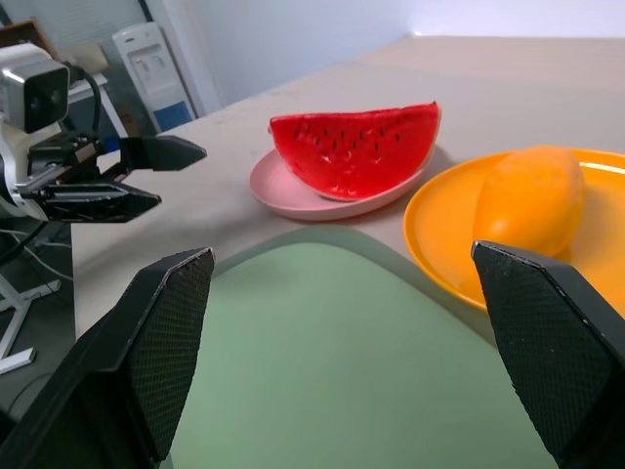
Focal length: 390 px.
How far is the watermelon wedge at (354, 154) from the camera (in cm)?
34.6
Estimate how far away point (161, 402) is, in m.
0.068
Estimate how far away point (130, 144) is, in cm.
31.8
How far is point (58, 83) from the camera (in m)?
0.257
